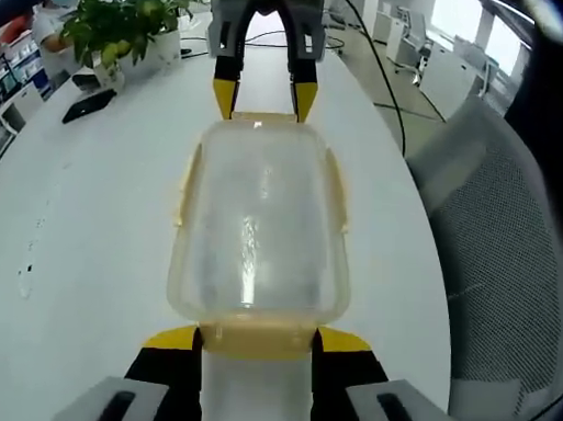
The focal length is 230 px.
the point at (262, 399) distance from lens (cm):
16
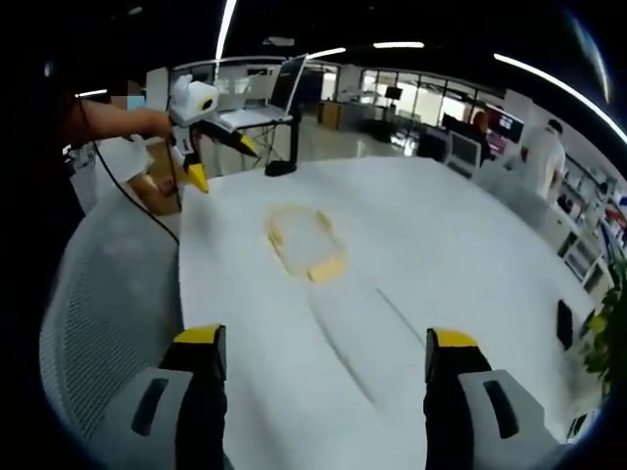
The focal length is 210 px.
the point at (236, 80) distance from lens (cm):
423
